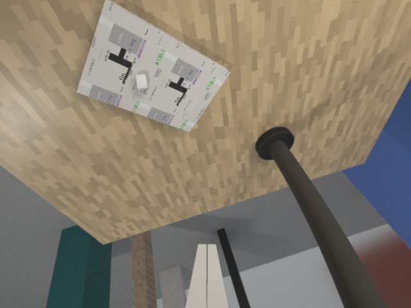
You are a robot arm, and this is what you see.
(1) Where does the book lie vertically with respect to the gripper's line of approach, according to the wrist camera? Give it in mm.
Solution: 75 millimeters up.
(2) what's the forward distance to the book from the fingertips along the tool axis
Give it in mm.
Solution: It's 266 millimeters.
(3) How far laterally do the gripper fingers have to travel to be aligned with the book? Give it in mm.
Solution: Close to 77 millimeters to the left.
